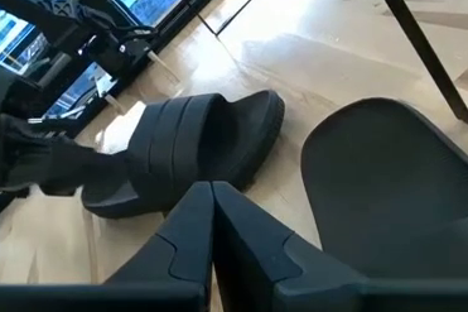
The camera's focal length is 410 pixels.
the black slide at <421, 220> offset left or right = Right 117 millimetres
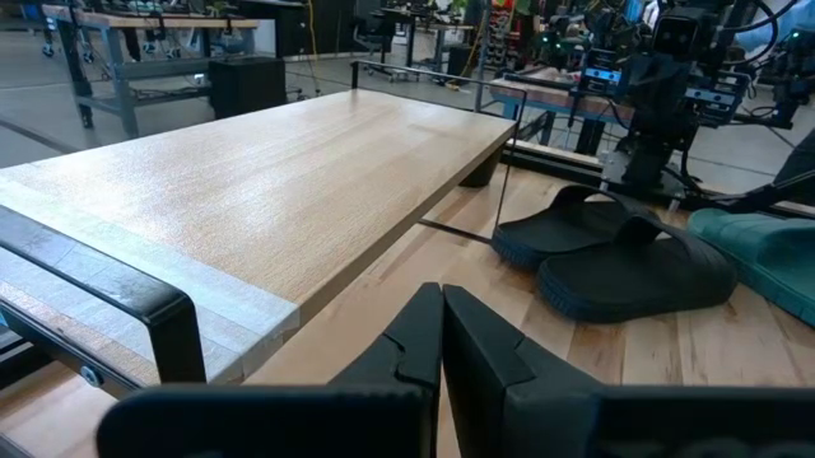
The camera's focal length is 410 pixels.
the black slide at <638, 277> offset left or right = Right 220 millimetres
